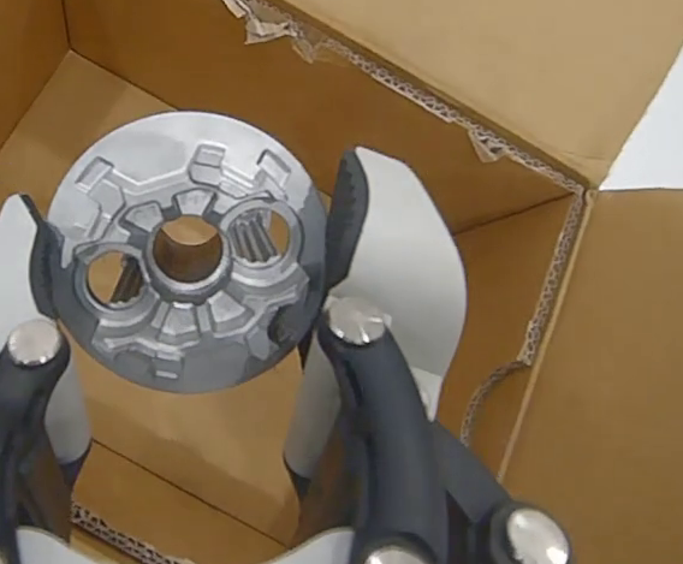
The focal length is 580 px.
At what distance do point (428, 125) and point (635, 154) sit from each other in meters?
1.234

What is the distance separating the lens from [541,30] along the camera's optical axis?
0.908 feet

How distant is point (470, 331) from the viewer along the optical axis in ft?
1.084

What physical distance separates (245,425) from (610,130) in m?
0.265

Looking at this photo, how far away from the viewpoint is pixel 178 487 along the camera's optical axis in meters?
0.362

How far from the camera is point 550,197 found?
1.043 feet

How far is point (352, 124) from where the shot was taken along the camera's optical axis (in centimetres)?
32.1

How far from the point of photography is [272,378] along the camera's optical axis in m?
0.392

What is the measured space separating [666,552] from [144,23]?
1.043 ft

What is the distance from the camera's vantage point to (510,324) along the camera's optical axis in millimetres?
304

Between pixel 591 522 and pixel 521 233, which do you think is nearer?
pixel 591 522

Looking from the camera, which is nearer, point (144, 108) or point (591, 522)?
point (591, 522)

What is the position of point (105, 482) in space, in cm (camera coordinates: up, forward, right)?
(-9.9, 28.0, -11.3)

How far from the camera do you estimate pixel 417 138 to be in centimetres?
31.2

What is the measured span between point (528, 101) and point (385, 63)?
70 millimetres

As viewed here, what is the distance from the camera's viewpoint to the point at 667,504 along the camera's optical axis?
225mm

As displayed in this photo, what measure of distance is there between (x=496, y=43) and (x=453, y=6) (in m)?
0.026

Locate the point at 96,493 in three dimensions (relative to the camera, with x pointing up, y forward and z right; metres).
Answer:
(-0.095, 0.254, -0.106)

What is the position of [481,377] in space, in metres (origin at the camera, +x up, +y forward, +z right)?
(-0.046, 0.304, 0.063)

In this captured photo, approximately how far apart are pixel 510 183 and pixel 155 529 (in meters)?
0.235
